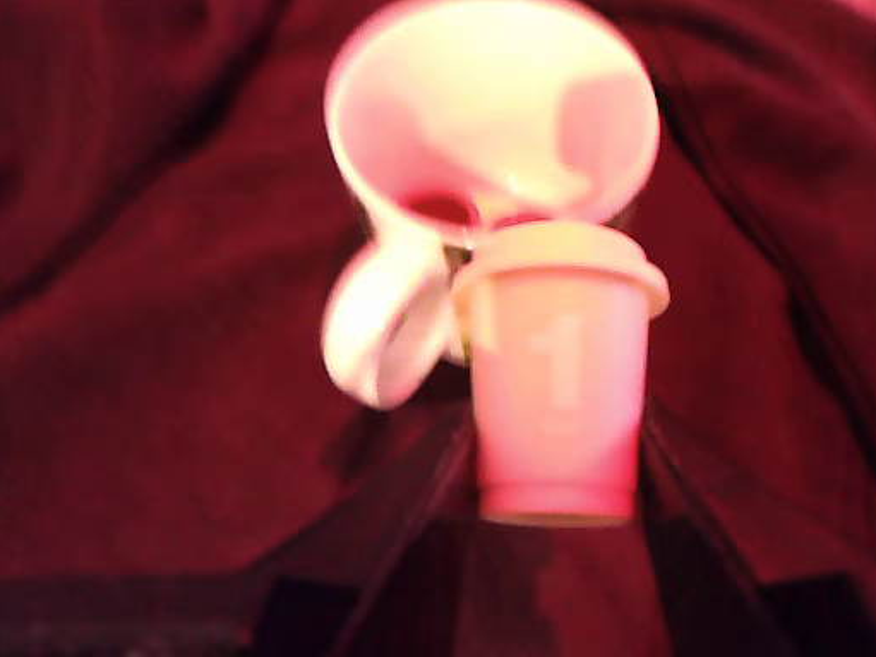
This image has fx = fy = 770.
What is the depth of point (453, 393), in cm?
23.3
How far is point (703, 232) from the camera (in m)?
0.266
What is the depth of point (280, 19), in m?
0.303
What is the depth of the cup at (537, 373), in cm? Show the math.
Real size ≈ 2.8 cm
Edge pixels: (472, 373), (645, 373)
Size in the image = 645 − 472 = 173 px
Distance from the camera = focal length × real size / size in the image = 770 × 2.8 / 173 = 12.5 cm
